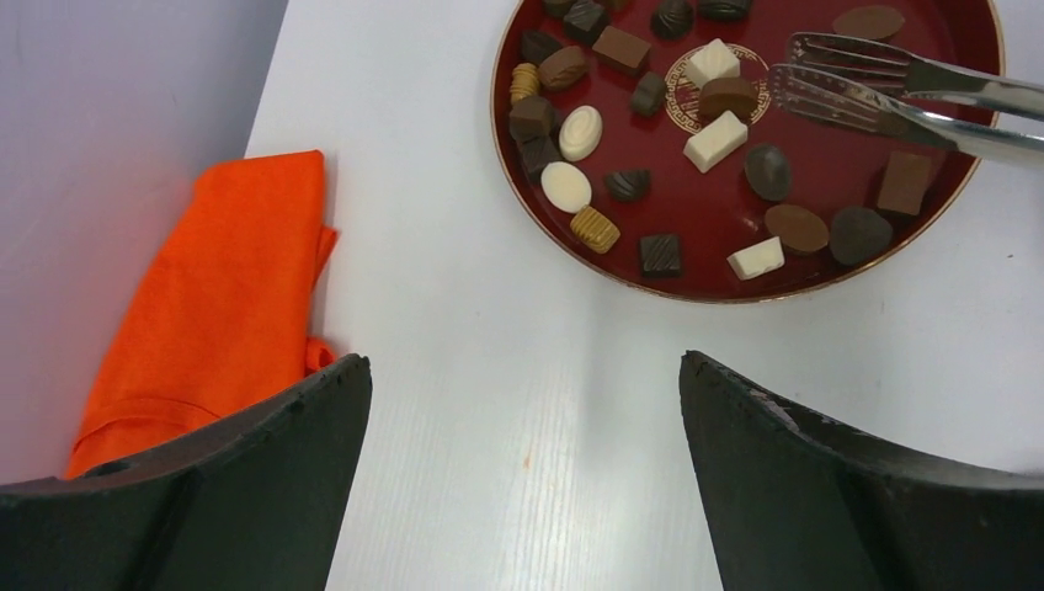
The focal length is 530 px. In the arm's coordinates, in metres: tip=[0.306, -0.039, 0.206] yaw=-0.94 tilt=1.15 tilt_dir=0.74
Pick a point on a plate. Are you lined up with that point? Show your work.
Plate: at (704, 208)
Going straight down, the gripper lands at: (600, 403)
Gap right in the image ≈ 0.072 m
Gap up in the image ≈ 0.119 m
Image right, in the arm's axes = (cos(yaw), sin(yaw)) = (cos(-0.94), sin(-0.94)) = (0.590, -0.808)
Image up, in the arm's axes = (-sin(yaw), cos(yaw)) = (0.808, 0.590)
Move = gap right × image right + gap up × image up = 0.072 × (0.590, -0.808) + 0.119 × (0.808, 0.590) = (0.139, 0.012) m
Goal = tip + move = (0.306, -0.039) + (0.139, 0.012) = (0.445, -0.027) m
Distance to move = √(0.139² + 0.012²) = 0.140 m
Lined up (within 0.02 m)? 0.140 ≥ 0.02, so no
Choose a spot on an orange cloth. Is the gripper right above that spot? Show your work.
Orange cloth: at (212, 350)
Going straight down, the gripper lands at: (600, 403)
Gap right in the image ≈ -0.276 m
Gap up in the image ≈ 0.042 m
Image right, in the arm's axes = (cos(yaw), sin(yaw)) = (cos(-0.94), sin(-0.94)) = (0.590, -0.808)
Image up, in the arm's axes = (-sin(yaw), cos(yaw)) = (0.808, 0.590)
Move = gap right × image right + gap up × image up = -0.276 × (0.590, -0.808) + 0.042 × (0.808, 0.590) = (-0.129, 0.248) m
Goal = tip + move = (0.306, -0.039) + (-0.129, 0.248) = (0.177, 0.209) m
Distance to move = √((-0.129)² + 0.248²) = 0.280 m
Lined up (within 0.02 m)? 0.280 ≥ 0.02, so no
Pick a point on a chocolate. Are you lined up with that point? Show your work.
Chocolate: at (621, 49)
Going straight down, the gripper lands at: (600, 403)
Gap right in the image ≈ 0.026 m
Gap up in the image ≈ 0.236 m
Image right, in the arm's axes = (cos(yaw), sin(yaw)) = (cos(-0.94), sin(-0.94)) = (0.590, -0.808)
Image up, in the arm's axes = (-sin(yaw), cos(yaw)) = (0.808, 0.590)
Move = gap right × image right + gap up × image up = 0.026 × (0.590, -0.808) + 0.236 × (0.808, 0.590) = (0.206, 0.118) m
Goal = tip + move = (0.306, -0.039) + (0.206, 0.118) = (0.512, 0.079) m
Distance to move = √(0.206² + 0.118²) = 0.237 m
Lined up (within 0.02 m)? 0.237 ≥ 0.02, so no
